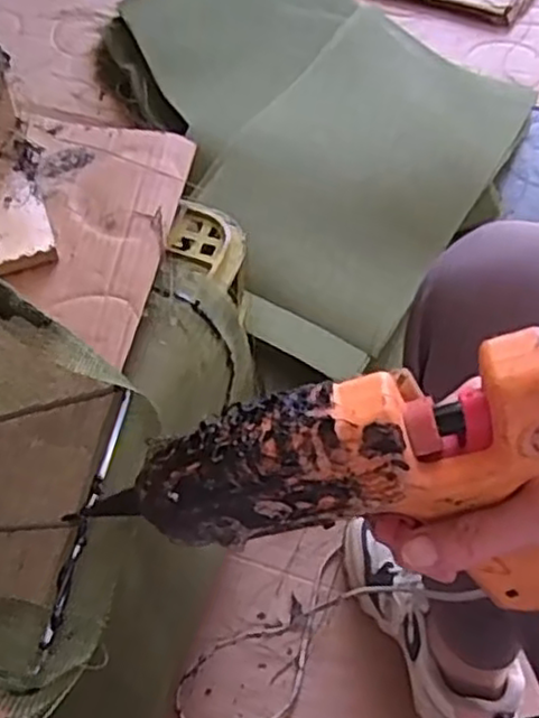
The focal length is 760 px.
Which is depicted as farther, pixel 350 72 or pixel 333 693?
pixel 350 72

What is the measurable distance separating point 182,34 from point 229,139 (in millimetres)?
263

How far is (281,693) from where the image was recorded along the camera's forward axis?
0.711 meters

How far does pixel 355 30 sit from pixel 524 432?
0.993 metres

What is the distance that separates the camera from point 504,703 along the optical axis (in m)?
0.616

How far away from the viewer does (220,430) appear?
0.274 metres

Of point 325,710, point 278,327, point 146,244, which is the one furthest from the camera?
point 278,327

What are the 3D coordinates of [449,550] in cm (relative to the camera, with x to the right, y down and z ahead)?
(6.6, 7.0, 27.5)

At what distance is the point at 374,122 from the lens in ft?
3.307

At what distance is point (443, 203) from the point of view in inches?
38.34

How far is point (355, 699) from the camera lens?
0.715 metres

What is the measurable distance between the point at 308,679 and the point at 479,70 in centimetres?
91.0

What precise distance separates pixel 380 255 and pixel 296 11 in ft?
1.398

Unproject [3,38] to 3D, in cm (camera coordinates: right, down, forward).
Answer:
(-41.7, -49.8, 122.3)

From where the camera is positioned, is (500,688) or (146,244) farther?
(500,688)

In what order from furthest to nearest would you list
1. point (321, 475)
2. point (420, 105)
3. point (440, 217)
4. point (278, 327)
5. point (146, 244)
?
point (420, 105) → point (440, 217) → point (278, 327) → point (146, 244) → point (321, 475)

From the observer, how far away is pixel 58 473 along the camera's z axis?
48.5 cm

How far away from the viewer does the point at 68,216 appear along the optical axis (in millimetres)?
580

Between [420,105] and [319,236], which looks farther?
[420,105]

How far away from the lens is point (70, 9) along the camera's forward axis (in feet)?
4.179

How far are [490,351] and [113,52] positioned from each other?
1.055 metres

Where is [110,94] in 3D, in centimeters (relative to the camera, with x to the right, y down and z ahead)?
(-23.2, -37.9, 113.2)

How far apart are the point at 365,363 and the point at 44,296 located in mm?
428
